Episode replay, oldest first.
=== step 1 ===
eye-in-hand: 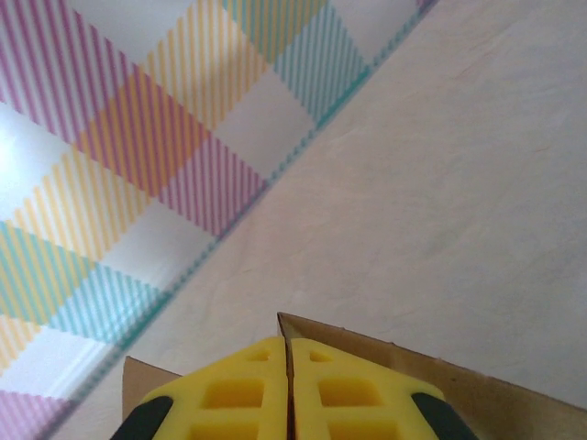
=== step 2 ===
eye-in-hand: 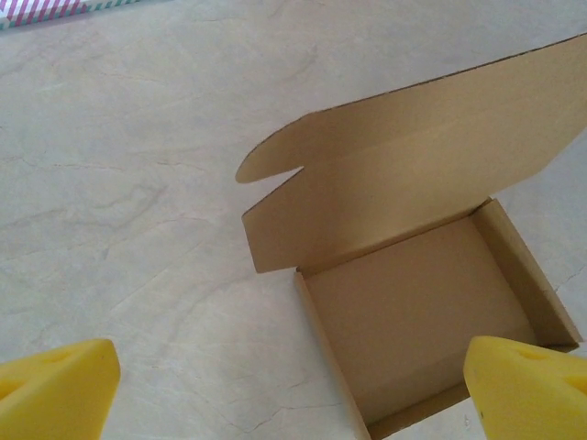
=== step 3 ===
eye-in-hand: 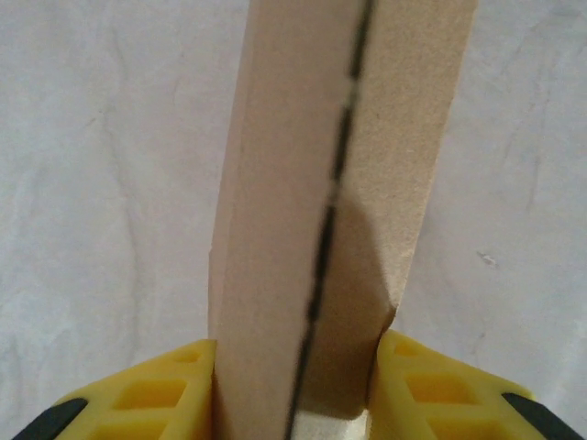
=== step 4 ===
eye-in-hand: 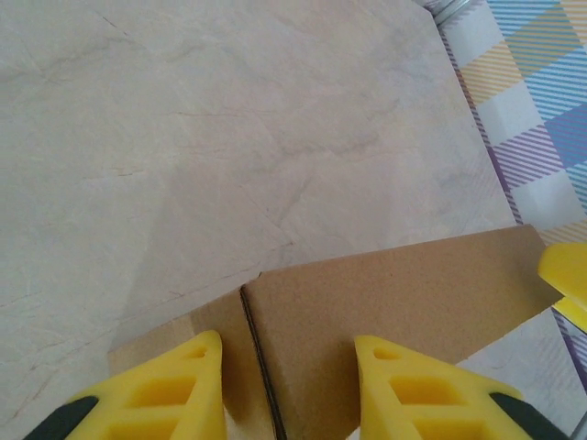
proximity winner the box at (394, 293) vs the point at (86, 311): the box at (394, 293)
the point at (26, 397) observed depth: 156 millimeters
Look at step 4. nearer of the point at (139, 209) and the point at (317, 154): the point at (139, 209)
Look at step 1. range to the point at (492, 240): 234 millimeters
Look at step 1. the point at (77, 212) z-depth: 328 millimeters
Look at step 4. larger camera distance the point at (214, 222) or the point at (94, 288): the point at (214, 222)
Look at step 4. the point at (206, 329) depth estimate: 98 millimeters
